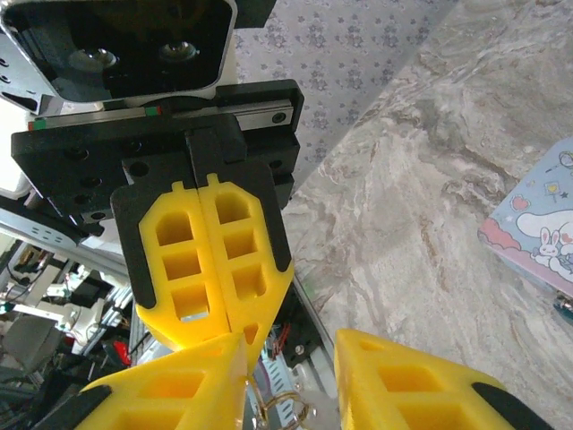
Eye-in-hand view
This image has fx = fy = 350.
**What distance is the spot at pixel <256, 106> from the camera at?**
13.9 centimeters

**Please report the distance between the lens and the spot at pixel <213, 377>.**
6.7 centimeters

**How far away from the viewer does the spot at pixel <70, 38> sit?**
7.0 centimeters

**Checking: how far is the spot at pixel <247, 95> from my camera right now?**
13.6 centimeters

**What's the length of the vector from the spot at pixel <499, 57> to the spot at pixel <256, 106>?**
56.6 centimeters

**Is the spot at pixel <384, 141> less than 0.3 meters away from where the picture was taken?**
no

